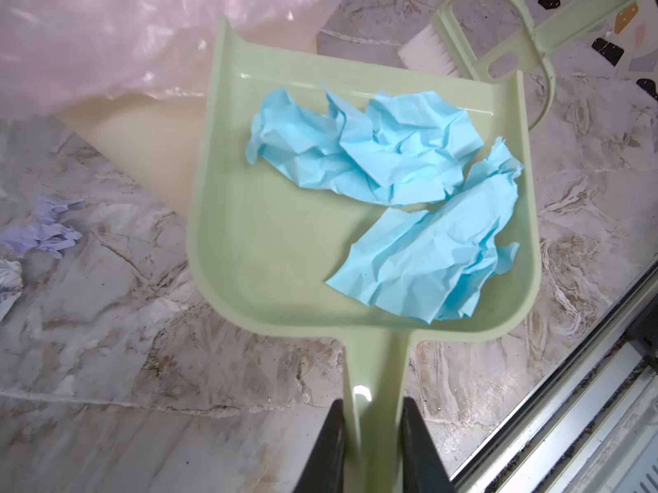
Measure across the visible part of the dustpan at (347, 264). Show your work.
Physical size ≈ 11.5 cm
Endpoints: (187, 239), (536, 294)
Apparent size = √((536 - 187)² + (294 - 239)²) = 353 px
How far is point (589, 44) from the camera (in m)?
0.534
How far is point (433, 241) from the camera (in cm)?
11.1
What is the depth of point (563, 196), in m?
0.375
